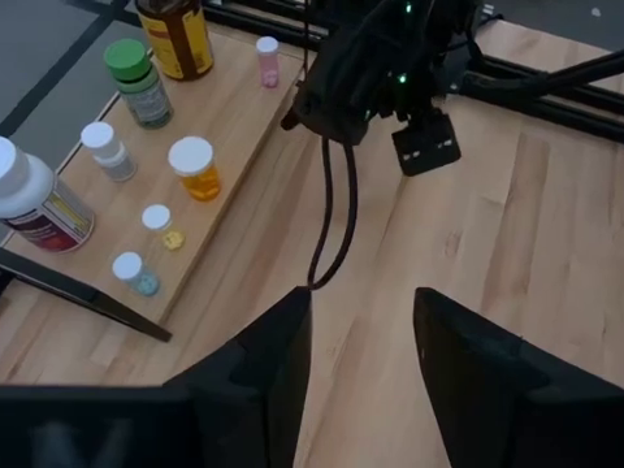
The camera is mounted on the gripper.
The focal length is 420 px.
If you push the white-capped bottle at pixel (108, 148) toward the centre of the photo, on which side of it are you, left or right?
Left.
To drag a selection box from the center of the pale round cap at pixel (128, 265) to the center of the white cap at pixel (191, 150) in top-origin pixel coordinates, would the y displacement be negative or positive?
Negative.
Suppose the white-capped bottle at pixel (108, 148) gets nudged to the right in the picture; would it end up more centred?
Yes.
